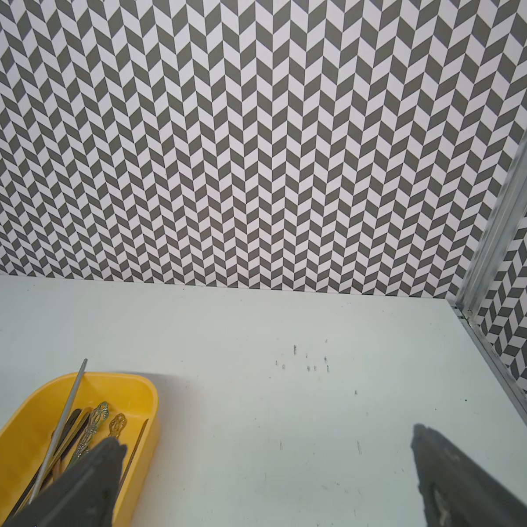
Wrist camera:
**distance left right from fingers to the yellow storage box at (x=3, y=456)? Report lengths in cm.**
27.5cm to the left.

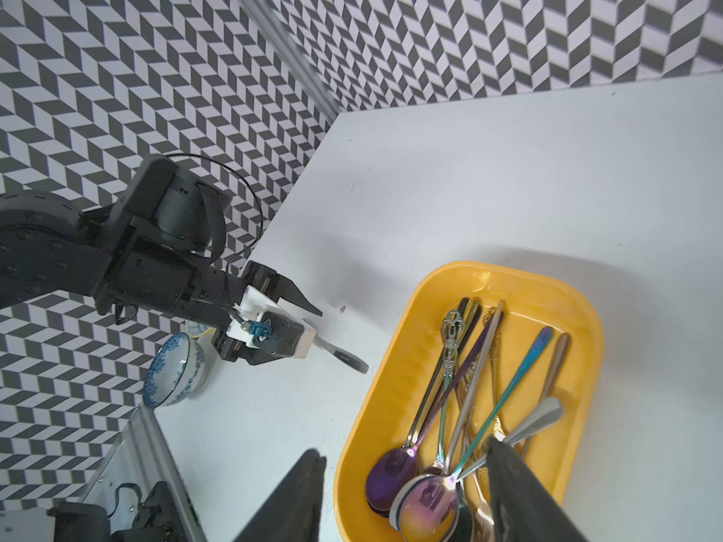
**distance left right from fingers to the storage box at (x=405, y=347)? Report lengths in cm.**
2.0cm to the right.

